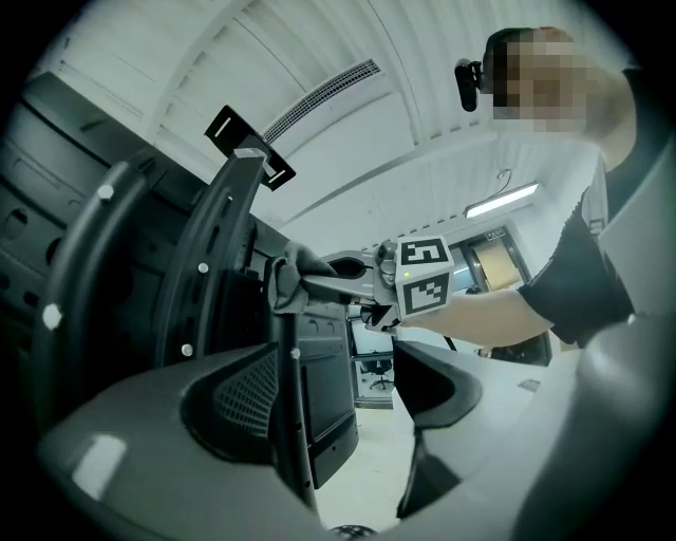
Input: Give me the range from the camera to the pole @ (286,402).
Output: 0.15m.
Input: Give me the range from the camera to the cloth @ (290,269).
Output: 0.19m.
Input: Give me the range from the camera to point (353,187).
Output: 1.51m.
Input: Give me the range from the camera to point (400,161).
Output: 1.28m.
